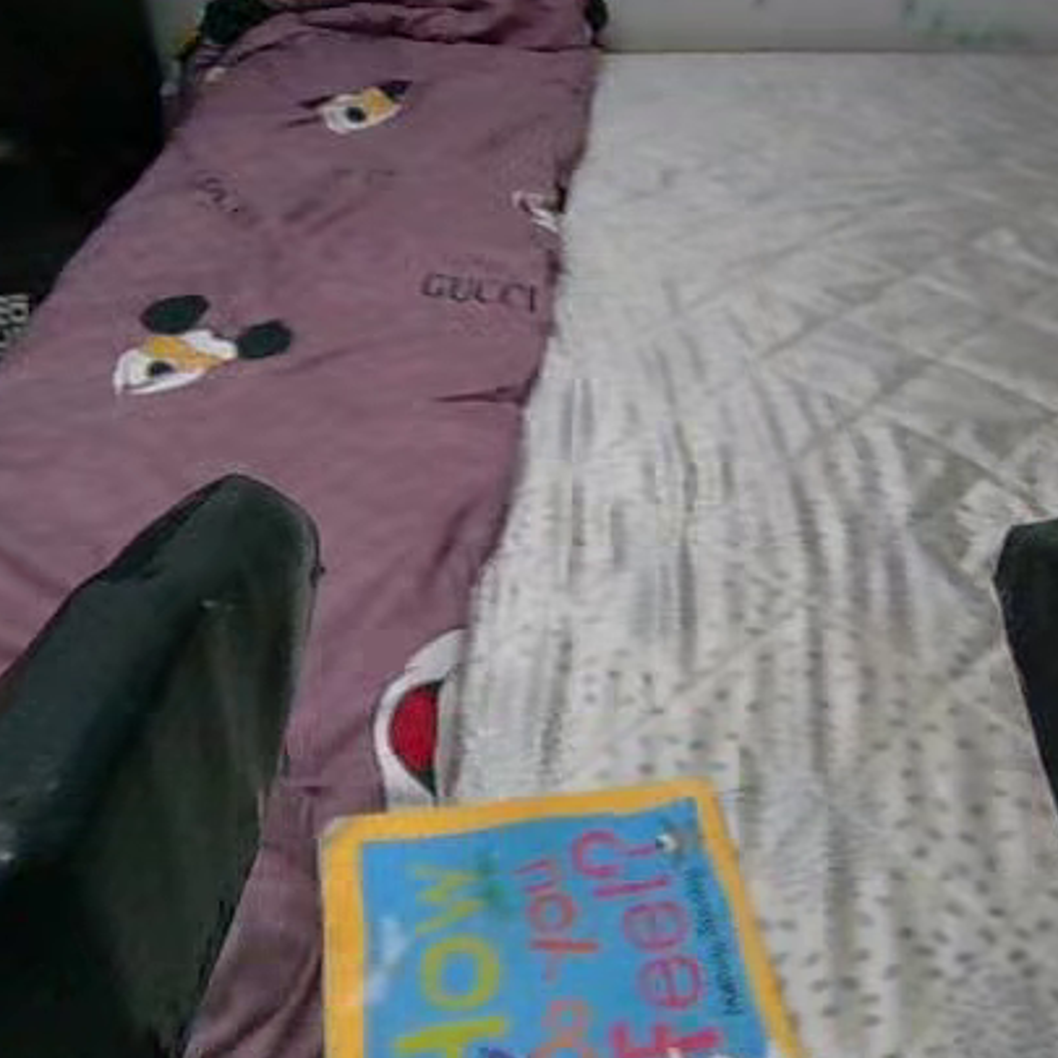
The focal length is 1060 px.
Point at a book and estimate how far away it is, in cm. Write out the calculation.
Position in the image: (565, 962)
Edges: (333, 961), (767, 957)
Apparent size = √((767 - 333)² + (961 - 957)²) = 434 px
Real size ≈ 18.7 cm
Depth = focal length × real size / apparent size = 1060 × 18.7 / 434 = 45.7 cm
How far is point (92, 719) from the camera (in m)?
0.062
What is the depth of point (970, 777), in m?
0.536
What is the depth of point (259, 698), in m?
0.085
